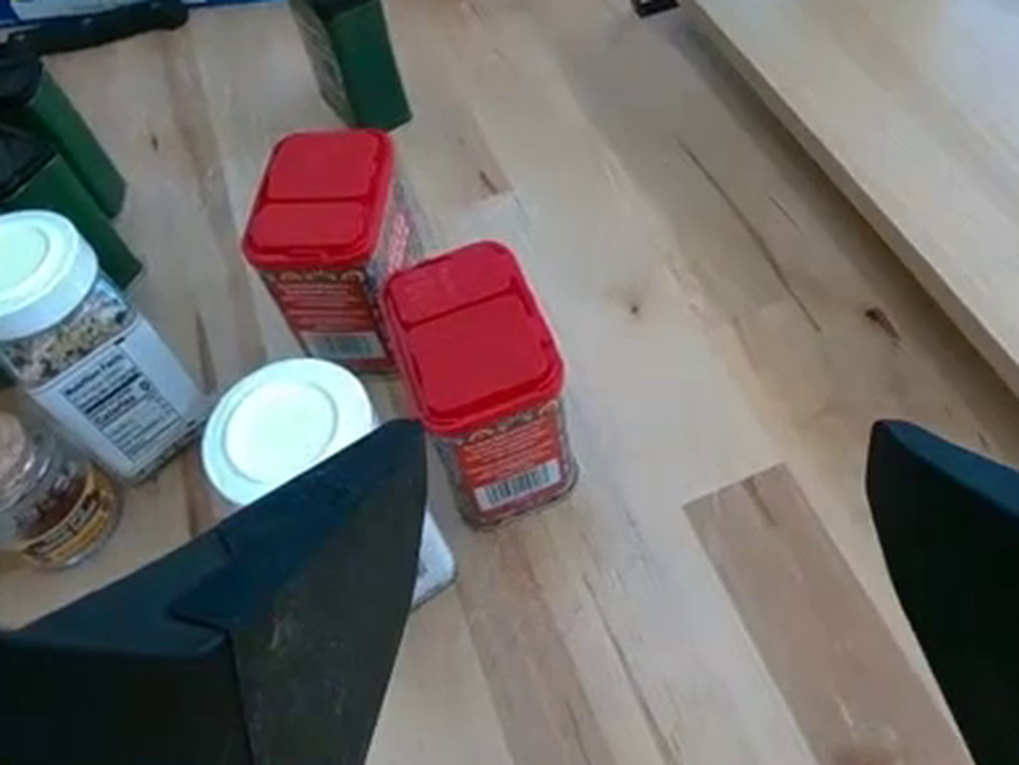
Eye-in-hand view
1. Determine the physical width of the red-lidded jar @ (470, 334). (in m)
Around 0.046 meters across.
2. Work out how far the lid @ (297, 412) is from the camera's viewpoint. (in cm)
I'd say 22.2 centimeters.
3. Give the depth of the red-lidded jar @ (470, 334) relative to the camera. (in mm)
The red-lidded jar @ (470, 334) sits about 265 millimeters away.
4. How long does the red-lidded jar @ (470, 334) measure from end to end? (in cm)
I'd say 9.4 centimeters.
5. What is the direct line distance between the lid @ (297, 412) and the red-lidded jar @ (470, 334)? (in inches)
Straight line: 2.4 inches.
